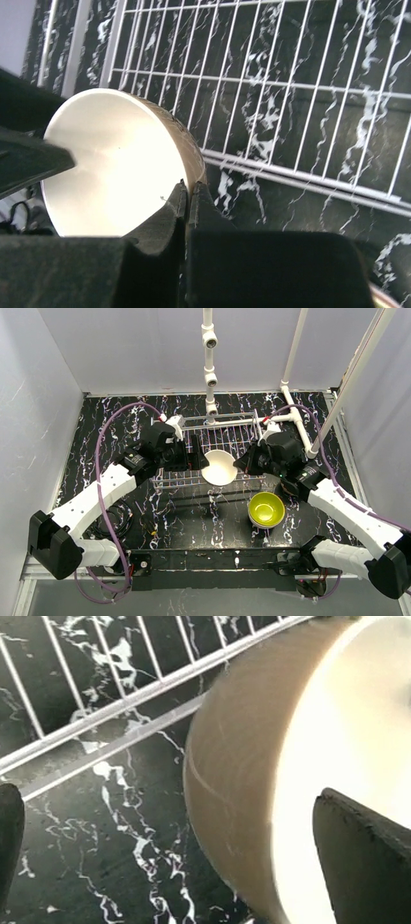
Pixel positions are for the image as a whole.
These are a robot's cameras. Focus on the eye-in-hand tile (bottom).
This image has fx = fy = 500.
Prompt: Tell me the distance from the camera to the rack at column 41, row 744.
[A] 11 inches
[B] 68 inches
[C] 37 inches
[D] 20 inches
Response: A

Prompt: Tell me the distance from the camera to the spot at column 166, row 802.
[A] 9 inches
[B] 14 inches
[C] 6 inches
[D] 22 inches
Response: B

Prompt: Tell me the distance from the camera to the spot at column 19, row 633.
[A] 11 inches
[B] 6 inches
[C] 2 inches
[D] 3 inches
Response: A

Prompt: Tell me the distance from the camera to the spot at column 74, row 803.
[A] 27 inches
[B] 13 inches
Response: B

